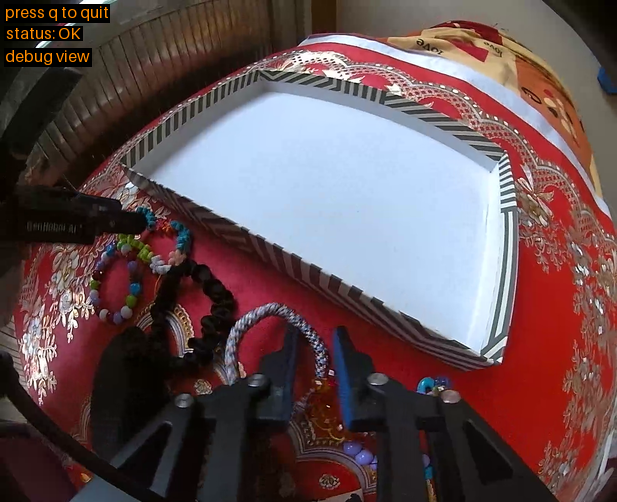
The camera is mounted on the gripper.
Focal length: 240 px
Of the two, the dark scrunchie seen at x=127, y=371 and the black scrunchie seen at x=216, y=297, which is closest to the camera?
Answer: the dark scrunchie
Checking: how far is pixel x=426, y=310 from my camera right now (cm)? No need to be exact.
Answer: about 14 cm
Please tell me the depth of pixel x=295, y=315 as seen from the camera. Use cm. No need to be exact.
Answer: about 12 cm
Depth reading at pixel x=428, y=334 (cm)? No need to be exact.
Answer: about 10 cm
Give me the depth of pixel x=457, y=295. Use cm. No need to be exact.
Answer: about 14 cm
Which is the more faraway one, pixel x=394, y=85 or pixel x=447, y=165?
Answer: pixel x=394, y=85
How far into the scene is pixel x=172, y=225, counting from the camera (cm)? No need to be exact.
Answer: about 16 cm
